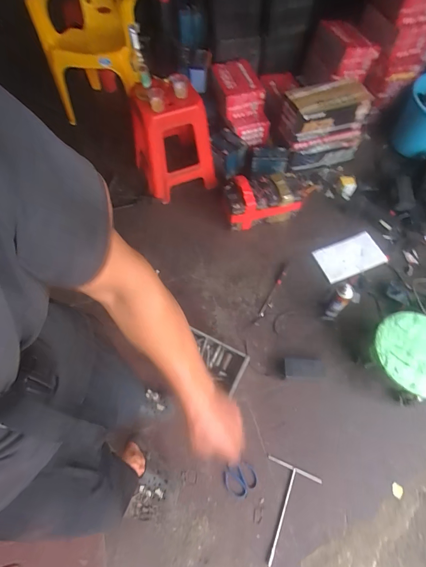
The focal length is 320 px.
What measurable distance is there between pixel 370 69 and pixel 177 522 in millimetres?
2161

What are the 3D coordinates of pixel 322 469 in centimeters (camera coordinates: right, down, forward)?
(38.0, 64.9, 111.2)

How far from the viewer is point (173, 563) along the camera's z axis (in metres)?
1.014

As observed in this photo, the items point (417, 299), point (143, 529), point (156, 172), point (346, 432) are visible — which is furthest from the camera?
point (156, 172)

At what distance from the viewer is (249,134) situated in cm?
173.5

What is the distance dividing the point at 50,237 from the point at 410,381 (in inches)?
49.32

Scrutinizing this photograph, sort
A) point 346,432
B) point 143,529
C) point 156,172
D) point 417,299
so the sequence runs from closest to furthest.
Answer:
point 143,529 < point 346,432 < point 417,299 < point 156,172

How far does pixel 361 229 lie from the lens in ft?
5.225

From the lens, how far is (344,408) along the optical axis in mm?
1193

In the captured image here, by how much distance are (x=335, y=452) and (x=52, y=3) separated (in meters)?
2.591

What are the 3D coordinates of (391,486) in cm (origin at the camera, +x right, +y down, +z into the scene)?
(60.9, 69.2, 108.8)

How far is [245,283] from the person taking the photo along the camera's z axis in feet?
4.850

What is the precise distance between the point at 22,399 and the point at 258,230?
1.380 metres

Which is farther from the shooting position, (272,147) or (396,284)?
(272,147)

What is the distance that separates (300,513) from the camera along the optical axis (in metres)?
1.067

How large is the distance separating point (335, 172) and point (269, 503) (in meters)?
1.621

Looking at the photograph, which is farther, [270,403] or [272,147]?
[272,147]

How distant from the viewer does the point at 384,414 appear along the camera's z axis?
1188mm

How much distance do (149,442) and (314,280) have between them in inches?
38.00

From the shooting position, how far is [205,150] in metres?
1.526

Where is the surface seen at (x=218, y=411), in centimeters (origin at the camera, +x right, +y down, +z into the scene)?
(0.7, 17.8, 44.4)

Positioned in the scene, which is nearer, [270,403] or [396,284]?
[270,403]

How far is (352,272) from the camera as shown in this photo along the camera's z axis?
144.7 centimetres
